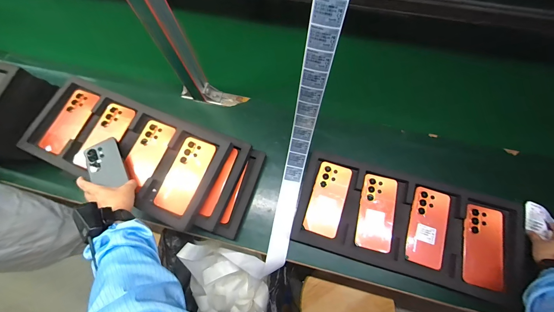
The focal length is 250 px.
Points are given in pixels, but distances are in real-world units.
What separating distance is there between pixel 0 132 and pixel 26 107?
8.2 cm

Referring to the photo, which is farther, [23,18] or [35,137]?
[23,18]

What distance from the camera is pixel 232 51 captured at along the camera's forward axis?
3.038ft

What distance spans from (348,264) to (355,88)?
1092 millimetres

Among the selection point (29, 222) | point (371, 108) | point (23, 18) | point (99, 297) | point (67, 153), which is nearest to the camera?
point (99, 297)

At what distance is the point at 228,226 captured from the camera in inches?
22.59

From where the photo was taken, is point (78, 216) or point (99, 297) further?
point (78, 216)

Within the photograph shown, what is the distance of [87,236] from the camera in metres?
0.37

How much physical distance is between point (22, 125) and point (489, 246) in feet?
3.83

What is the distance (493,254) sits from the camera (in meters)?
0.54

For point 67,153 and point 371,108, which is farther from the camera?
point 371,108

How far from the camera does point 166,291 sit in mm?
318

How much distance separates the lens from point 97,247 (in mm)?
368

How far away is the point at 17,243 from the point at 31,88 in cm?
42.2

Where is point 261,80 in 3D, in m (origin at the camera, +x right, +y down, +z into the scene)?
(-0.060, -0.290, 0.945)

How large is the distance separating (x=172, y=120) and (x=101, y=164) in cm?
18.3

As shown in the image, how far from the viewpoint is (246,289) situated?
0.78 m

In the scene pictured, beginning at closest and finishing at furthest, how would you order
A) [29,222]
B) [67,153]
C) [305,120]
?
[305,120] < [67,153] < [29,222]

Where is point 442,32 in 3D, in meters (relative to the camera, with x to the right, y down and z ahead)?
(0.627, -0.465, 0.931)

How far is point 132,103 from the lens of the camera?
613 millimetres

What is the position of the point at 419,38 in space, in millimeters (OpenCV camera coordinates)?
(586, -485, 1014)

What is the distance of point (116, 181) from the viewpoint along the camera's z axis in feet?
1.77

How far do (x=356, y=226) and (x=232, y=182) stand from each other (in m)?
0.31
